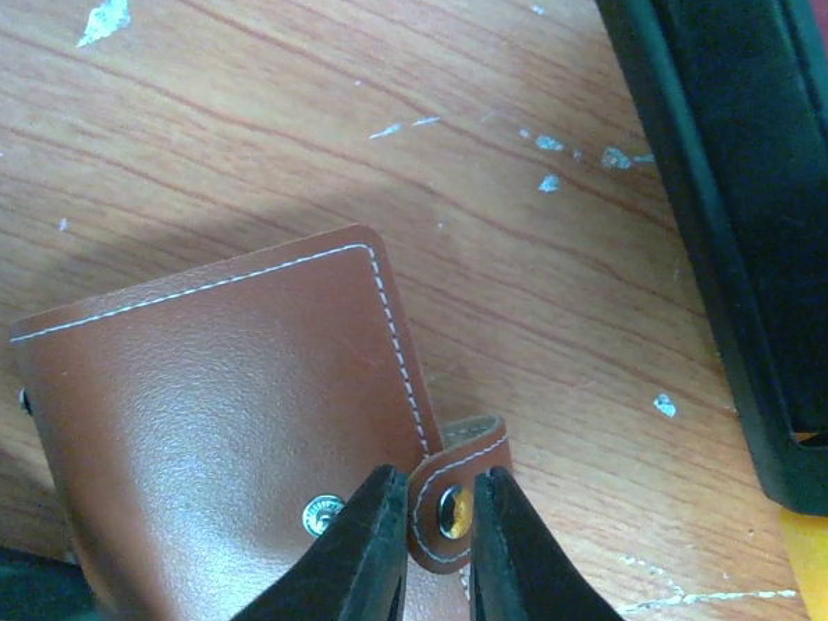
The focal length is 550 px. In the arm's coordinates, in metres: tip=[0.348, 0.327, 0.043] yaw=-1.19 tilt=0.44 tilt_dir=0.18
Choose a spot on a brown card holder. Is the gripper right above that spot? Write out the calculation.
Brown card holder: at (209, 397)
Going straight down, the gripper lands at: (443, 471)
Offset right in the image ≈ -0.046 m
Offset up in the image ≈ 0.014 m
Image right, in the arm's axes = (cos(yaw), sin(yaw)) = (cos(-1.19), sin(-1.19)) = (0.372, -0.928)
Image up, in the arm's axes = (-sin(yaw), cos(yaw)) = (0.928, 0.372)
Move = offset right × image right + offset up × image up = -0.046 × (0.372, -0.928) + 0.014 × (0.928, 0.372) = (-0.004, 0.048) m
Target = tip + move = (0.348, 0.327) + (-0.004, 0.048) = (0.344, 0.375) m
Distance to move = √((-0.004)² + 0.048²) = 0.048 m
Lined up (within 0.02 m)? 0.048 ≥ 0.02, so no
